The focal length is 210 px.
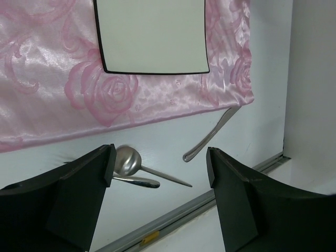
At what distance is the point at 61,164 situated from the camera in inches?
11.38

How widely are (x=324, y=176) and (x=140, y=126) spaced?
720 millimetres

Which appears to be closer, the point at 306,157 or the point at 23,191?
the point at 23,191

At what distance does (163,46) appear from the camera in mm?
350

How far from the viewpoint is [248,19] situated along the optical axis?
1.608 feet

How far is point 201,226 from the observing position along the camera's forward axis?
0.497 meters

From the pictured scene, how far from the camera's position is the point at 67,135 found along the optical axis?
0.276 m

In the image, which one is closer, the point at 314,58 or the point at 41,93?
the point at 41,93

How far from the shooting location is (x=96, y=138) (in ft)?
1.035

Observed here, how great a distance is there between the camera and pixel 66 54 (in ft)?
0.872

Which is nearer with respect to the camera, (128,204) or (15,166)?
(15,166)

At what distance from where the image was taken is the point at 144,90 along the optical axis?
33.9 cm

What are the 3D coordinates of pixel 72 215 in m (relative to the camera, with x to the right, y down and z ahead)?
(-0.043, 0.039, 0.092)

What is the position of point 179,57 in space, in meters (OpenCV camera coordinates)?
(0.021, -0.127, 0.373)

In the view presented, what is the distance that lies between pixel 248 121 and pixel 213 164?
474 mm

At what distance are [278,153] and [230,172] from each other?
28.15 inches

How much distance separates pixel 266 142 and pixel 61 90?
60.8cm

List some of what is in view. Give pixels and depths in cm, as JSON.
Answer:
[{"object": "spoon", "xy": [127, 160], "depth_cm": 34.3}]
